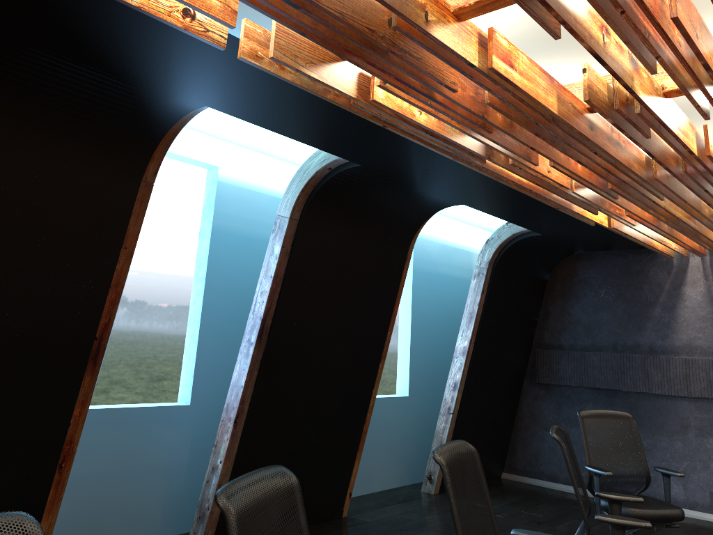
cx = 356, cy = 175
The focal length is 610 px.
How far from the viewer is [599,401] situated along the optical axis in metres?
7.81

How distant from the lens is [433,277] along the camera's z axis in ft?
28.4

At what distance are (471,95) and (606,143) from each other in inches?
43.3

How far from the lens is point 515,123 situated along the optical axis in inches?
144

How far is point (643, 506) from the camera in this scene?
4.76 meters

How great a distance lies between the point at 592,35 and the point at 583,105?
108cm

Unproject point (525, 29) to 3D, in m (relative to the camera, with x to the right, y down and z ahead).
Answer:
(1.02, -0.88, 3.69)

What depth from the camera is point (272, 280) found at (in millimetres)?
5048

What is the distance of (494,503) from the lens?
6977mm

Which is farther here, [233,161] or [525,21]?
[233,161]

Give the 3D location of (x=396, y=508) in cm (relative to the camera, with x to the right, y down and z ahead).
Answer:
(43, 353, 648)

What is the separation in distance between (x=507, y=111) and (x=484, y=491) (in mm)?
1962

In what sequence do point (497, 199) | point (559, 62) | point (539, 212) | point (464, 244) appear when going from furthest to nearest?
1. point (464, 244)
2. point (539, 212)
3. point (497, 199)
4. point (559, 62)

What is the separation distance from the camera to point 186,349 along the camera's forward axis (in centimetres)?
571

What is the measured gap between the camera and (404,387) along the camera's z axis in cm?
794

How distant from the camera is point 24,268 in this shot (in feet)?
11.9

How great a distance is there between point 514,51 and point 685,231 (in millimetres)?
4043

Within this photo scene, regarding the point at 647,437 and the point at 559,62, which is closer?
the point at 559,62

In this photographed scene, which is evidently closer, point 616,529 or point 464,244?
point 616,529

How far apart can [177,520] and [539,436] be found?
197 inches

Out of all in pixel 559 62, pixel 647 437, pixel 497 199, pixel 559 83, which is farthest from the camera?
pixel 647 437

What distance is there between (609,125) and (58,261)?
355 cm

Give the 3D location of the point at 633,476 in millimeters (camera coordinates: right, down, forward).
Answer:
(2367, 2566, 5208)
